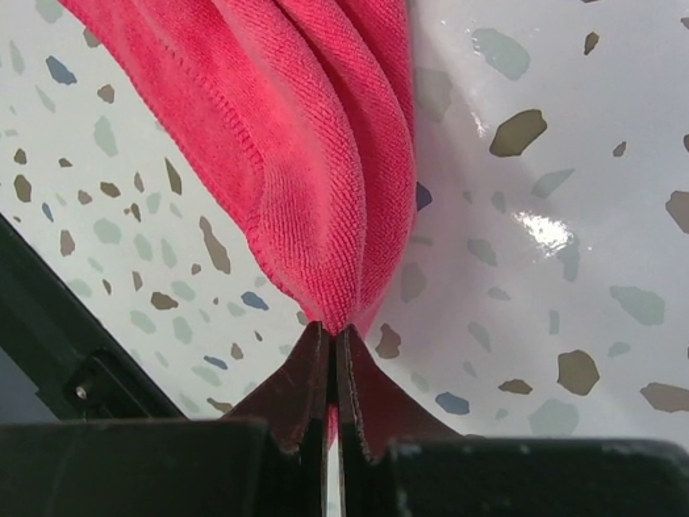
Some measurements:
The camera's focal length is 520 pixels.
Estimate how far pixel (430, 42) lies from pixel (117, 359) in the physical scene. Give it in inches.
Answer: 10.9
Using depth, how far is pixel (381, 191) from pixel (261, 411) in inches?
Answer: 3.7
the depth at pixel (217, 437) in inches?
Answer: 1.3
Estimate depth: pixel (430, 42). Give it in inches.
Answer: 7.0
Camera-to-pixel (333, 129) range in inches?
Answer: 5.8
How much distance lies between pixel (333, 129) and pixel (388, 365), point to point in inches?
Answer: 5.2
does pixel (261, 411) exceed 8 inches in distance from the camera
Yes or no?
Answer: No
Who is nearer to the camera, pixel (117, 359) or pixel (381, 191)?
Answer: pixel (381, 191)
